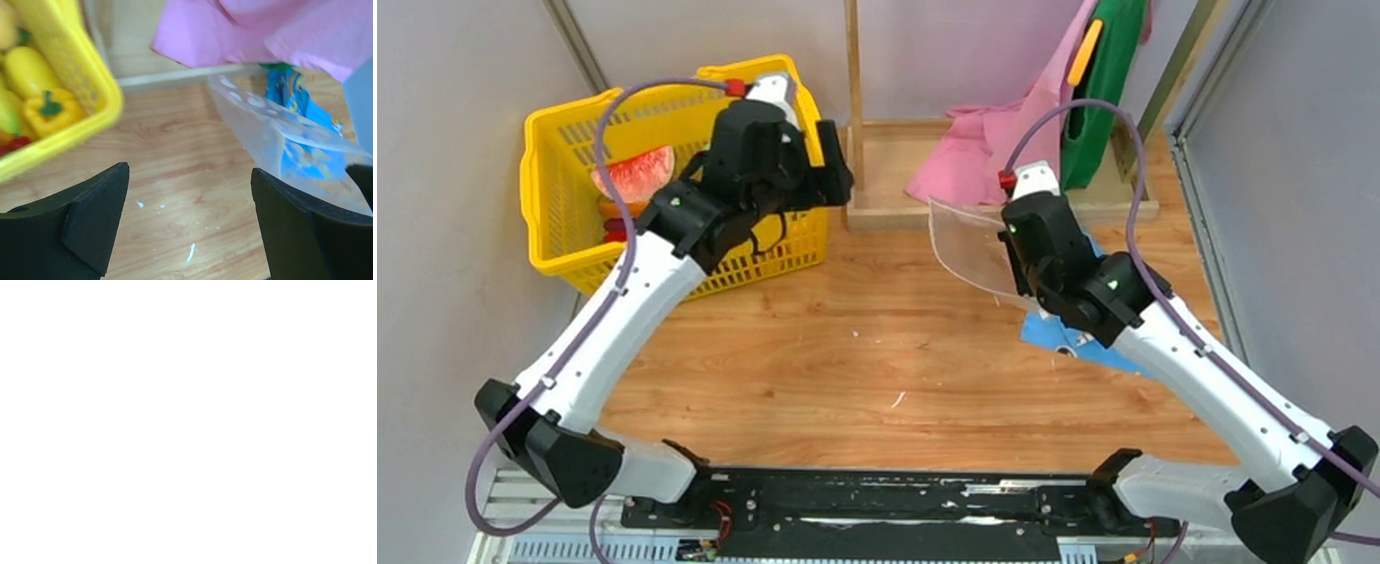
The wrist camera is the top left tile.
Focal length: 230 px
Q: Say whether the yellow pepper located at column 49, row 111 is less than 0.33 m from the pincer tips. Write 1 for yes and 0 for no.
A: 1
